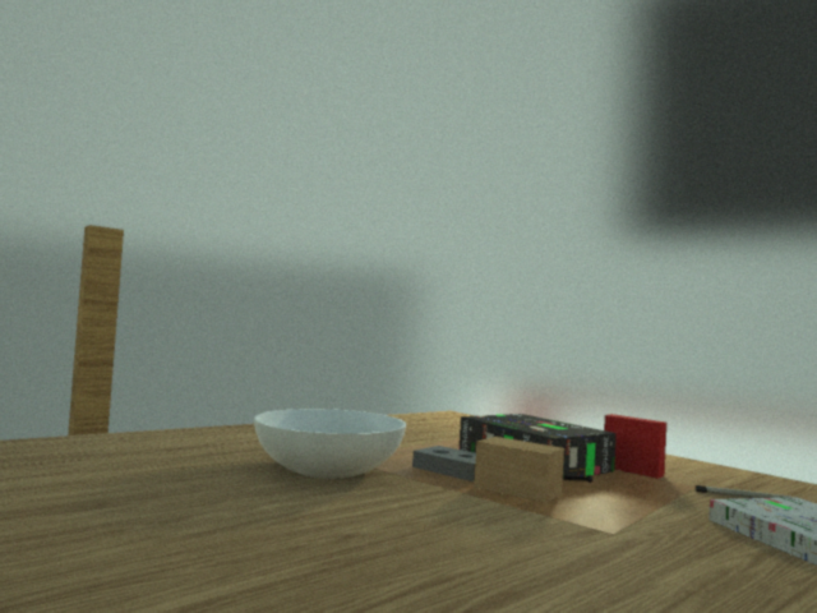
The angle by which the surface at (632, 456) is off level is 90 deg.
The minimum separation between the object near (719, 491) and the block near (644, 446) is 6.4cm.
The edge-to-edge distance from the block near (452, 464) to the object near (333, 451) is 3.3cm.
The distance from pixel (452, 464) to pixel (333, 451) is 17.7cm.
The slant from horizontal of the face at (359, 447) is 72 deg.
